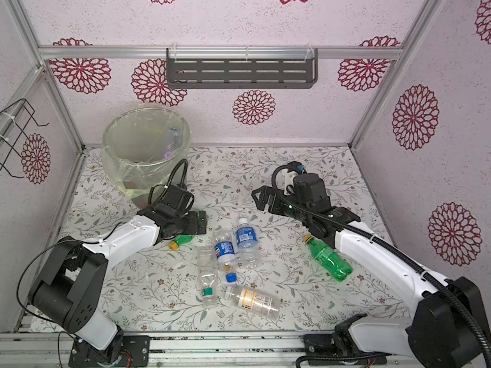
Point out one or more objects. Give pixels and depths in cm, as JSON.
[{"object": "Pocari bottle white cap", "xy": [247, 253], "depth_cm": 93.4}, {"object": "Pocari bottle blue cap", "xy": [223, 246], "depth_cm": 88.1}, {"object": "clear bottle green cap", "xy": [207, 253], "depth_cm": 88.2}]
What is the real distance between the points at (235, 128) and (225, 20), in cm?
44.8
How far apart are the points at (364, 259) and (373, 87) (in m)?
0.793
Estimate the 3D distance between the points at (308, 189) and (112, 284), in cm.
63.3
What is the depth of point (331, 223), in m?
0.587
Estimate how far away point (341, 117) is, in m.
1.172
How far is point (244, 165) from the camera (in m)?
1.168
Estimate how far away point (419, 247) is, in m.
0.911
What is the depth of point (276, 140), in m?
1.270
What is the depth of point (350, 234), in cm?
55.6
